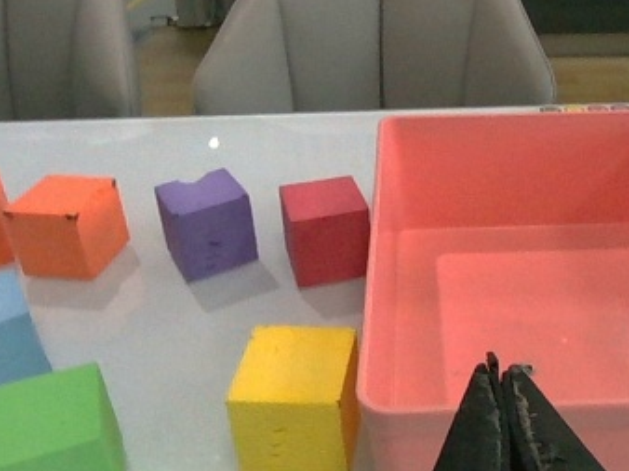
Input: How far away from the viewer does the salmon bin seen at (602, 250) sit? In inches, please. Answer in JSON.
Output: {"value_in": 23.7}
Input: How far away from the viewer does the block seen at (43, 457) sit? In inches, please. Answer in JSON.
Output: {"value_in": 13.8}
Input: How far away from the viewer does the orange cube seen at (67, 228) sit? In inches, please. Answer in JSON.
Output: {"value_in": 22.1}
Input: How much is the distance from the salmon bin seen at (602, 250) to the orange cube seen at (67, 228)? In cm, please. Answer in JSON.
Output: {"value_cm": 41.8}
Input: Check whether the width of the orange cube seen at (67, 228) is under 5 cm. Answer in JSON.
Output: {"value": false}
